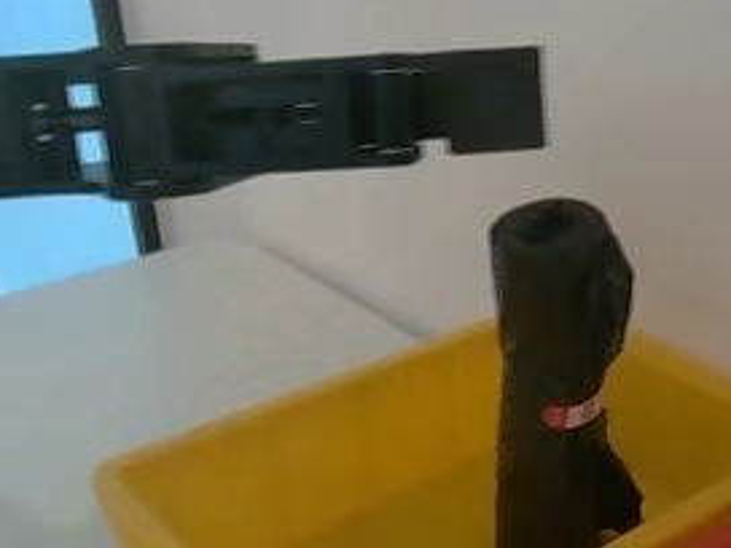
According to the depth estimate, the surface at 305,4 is 0.682 m from the camera.
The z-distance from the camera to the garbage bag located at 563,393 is 0.383 m.
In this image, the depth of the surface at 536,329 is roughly 0.372 m.
